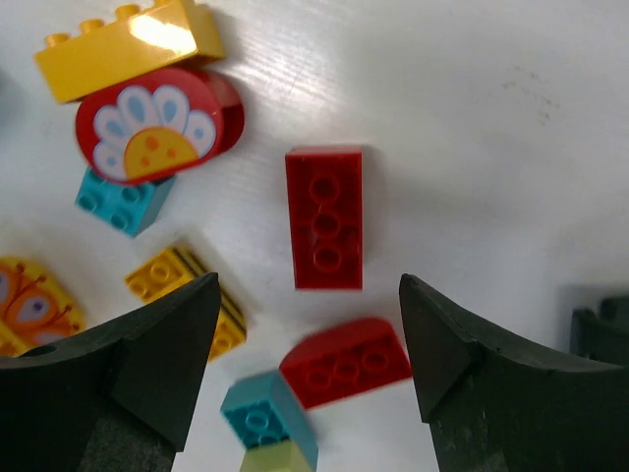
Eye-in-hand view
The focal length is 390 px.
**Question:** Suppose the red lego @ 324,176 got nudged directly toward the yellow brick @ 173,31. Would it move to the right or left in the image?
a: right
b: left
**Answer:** b: left

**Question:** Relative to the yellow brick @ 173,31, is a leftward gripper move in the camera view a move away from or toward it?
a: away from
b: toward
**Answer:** b: toward

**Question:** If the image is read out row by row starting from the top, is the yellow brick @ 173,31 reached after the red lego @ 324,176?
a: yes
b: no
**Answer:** b: no

